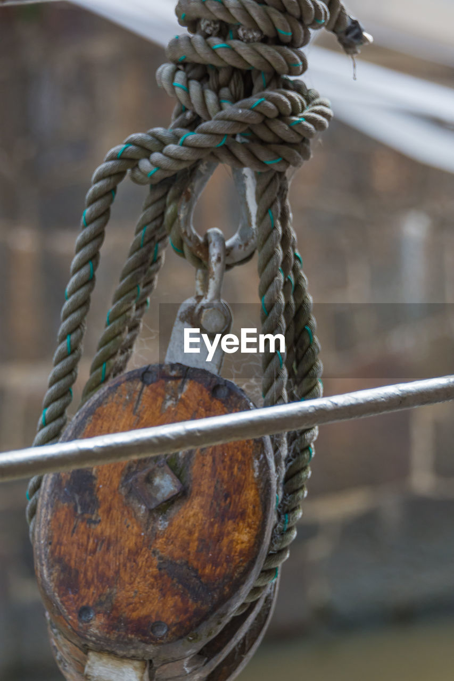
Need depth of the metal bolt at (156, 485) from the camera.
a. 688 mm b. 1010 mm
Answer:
a
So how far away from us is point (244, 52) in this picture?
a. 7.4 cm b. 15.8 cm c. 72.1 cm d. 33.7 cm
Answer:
c
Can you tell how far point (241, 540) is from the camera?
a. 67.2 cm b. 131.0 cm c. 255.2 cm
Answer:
a
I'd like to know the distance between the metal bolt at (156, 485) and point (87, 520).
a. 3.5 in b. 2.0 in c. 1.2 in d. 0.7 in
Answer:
b
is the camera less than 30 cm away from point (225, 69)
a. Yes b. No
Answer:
b
